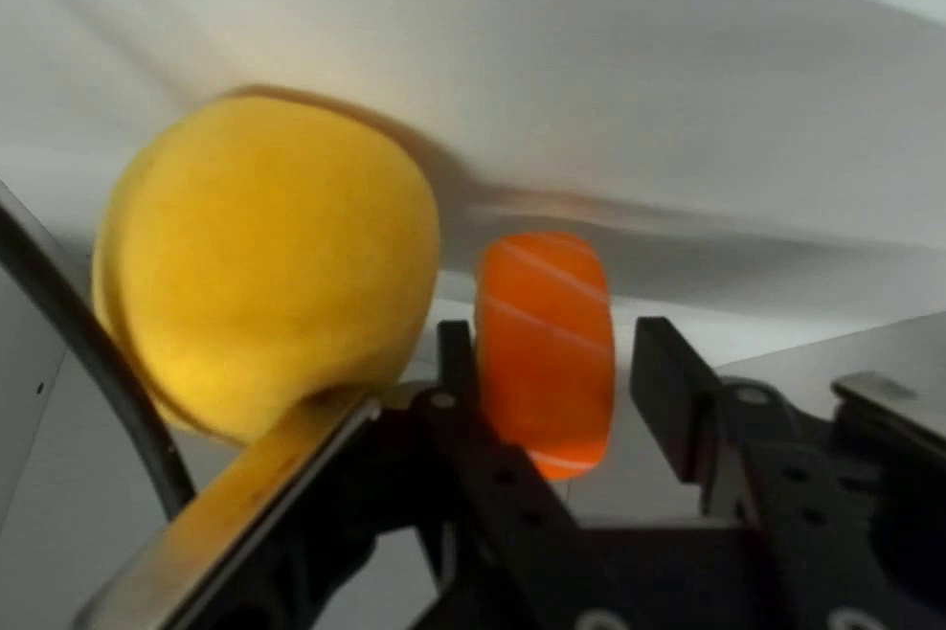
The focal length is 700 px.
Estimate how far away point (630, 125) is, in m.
0.12
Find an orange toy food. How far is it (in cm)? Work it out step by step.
Position in the image: (542, 296)
Opposite edges: (535, 232), (556, 478)
Size in pixels = sqrt((556 - 535)^2 + (478 - 232)^2) = 247 px
Actual size ≈ 5.5 cm
Distance = focal length * actual size / size in pixels = 700 * 5.5 / 247 = 15.6 cm
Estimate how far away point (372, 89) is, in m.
0.12
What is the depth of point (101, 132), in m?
0.17
